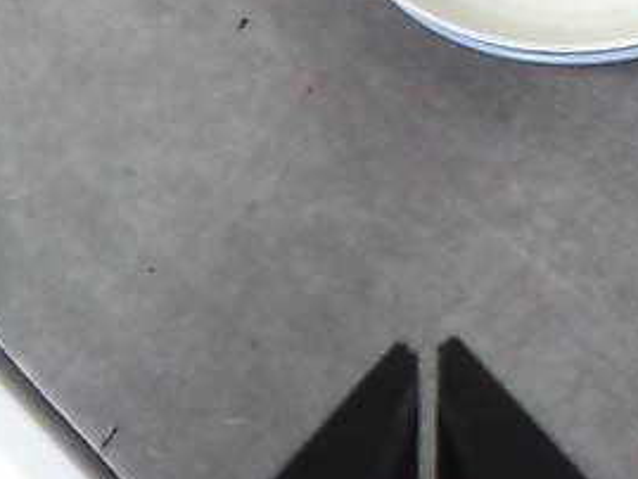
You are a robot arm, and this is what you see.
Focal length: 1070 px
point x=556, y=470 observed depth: 9.2cm
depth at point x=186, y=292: 39.6cm
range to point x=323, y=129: 38.6cm
